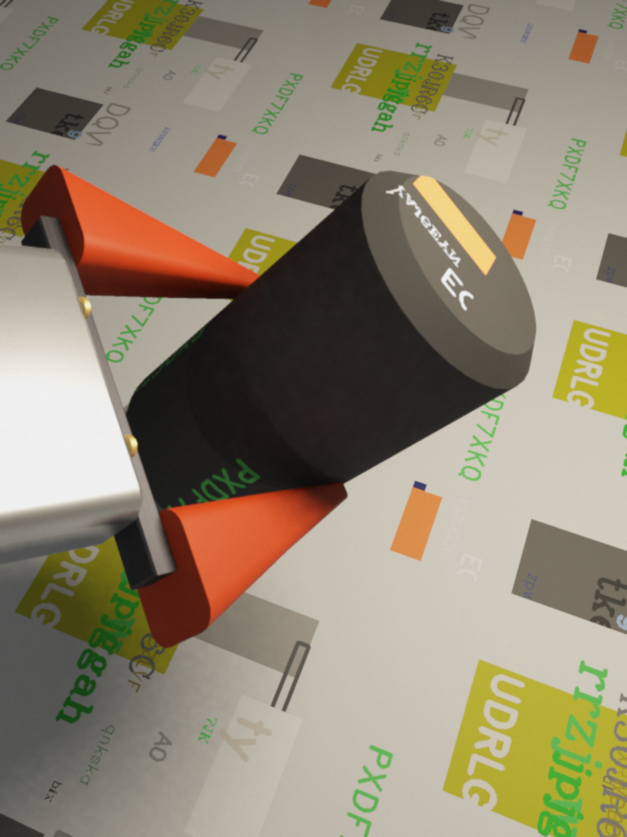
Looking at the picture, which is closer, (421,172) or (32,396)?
(32,396)

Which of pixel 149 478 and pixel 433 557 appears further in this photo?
pixel 433 557

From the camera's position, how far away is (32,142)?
1.758ft

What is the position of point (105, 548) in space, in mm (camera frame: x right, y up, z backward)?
(-101, -63, -379)

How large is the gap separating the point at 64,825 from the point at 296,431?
222 mm

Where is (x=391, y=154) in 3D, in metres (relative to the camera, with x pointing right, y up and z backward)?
(0.052, 0.177, -0.524)

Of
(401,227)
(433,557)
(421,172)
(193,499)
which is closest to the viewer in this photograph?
(401,227)

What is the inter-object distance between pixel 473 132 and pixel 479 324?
15.92 inches

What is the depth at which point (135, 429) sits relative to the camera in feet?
0.763

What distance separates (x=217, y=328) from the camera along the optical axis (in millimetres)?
213

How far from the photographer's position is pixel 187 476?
222mm

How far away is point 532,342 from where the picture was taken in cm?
19.3

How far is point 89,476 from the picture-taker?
0.501 feet

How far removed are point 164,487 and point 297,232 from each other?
0.295m

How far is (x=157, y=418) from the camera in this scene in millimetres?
225

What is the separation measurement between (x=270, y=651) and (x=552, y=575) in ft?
0.448

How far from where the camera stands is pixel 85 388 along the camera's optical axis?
0.162m

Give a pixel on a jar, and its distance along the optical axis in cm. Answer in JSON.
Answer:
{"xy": [340, 351], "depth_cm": 18.0}
